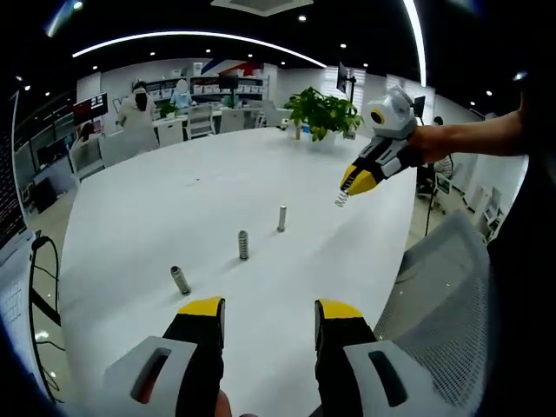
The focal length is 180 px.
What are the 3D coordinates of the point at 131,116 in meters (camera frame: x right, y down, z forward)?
(-1.738, -1.223, 1.492)

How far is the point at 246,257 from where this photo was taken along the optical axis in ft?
1.013

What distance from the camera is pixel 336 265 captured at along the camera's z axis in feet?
1.013

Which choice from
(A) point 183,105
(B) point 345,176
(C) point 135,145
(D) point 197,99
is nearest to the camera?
(B) point 345,176

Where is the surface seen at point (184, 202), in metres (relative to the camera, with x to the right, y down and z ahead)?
(-0.231, -0.036, 0.437)

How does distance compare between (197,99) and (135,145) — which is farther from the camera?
(197,99)

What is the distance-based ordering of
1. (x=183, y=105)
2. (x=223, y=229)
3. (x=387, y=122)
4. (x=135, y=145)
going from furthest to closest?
1. (x=183, y=105)
2. (x=135, y=145)
3. (x=223, y=229)
4. (x=387, y=122)

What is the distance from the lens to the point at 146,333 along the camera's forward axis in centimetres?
17.3

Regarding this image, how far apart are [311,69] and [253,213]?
697.3 cm

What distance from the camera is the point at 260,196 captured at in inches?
18.91

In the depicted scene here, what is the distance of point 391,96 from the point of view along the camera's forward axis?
19.0 centimetres

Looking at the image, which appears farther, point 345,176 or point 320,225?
point 320,225

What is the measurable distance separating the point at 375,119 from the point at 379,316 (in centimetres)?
31.3

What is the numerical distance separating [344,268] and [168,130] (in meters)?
2.969

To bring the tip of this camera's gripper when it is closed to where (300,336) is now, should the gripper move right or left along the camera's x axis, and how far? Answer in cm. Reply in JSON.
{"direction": "right", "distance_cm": 3.1}

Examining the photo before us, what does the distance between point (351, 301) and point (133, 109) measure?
103.01 inches

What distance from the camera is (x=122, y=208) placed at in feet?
1.299

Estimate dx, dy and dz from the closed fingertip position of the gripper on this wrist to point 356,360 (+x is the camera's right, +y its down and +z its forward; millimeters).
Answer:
(27, -6, -69)

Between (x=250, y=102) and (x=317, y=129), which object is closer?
(x=317, y=129)

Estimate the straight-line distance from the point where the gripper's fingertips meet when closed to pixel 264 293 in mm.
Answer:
155

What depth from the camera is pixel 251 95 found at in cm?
533.8

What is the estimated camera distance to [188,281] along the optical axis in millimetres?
259

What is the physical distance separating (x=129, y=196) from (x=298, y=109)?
2.729 ft

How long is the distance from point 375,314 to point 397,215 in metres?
0.350

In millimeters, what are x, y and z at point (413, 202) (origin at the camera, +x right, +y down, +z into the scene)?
(519, -52, 540)

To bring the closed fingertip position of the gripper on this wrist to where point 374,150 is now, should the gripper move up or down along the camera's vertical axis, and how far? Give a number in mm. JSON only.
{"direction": "up", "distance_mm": 171}

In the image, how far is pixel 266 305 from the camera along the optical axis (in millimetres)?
242
